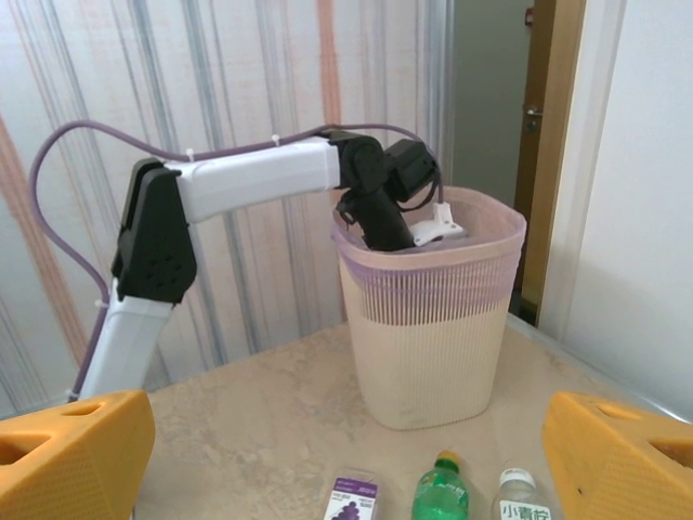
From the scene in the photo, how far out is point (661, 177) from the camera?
63.4 centimetres

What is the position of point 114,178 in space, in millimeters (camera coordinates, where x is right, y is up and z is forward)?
(-367, 126, 676)

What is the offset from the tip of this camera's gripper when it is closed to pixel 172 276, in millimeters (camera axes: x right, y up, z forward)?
(-168, 15, 323)

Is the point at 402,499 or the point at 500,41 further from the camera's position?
the point at 500,41

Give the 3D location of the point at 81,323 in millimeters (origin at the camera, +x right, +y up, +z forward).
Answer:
(-452, -114, 730)

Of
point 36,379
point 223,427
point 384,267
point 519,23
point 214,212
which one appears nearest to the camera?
point 214,212

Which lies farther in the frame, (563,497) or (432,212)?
(432,212)

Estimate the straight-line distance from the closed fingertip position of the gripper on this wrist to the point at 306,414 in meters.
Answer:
0.63

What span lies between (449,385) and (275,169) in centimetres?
37.8

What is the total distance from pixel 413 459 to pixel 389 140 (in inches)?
23.67

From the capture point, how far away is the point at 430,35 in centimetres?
83.9

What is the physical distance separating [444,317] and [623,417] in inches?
18.45

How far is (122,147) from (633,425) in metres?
0.74

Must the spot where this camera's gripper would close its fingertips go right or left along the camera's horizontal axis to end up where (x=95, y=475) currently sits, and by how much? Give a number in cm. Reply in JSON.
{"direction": "left", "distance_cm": 4.5}

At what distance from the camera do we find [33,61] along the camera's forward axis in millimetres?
581

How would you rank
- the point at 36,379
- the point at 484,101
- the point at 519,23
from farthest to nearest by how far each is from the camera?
1. the point at 484,101
2. the point at 519,23
3. the point at 36,379

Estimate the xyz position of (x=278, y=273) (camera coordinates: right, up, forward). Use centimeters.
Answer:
(-13.3, -3.3, 87.5)

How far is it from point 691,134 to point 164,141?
30.79 inches

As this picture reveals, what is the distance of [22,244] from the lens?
650mm

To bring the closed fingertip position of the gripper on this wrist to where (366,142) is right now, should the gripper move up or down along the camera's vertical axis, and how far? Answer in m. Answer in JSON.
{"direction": "up", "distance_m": 0.165}

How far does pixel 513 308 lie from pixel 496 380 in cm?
31.0

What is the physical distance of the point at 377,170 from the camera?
0.50m

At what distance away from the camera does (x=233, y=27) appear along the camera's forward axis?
67.8 cm

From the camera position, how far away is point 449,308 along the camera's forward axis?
1.743 ft

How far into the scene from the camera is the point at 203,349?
2.802 ft

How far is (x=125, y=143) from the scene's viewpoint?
2.187 ft

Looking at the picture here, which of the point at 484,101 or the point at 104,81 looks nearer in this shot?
the point at 104,81
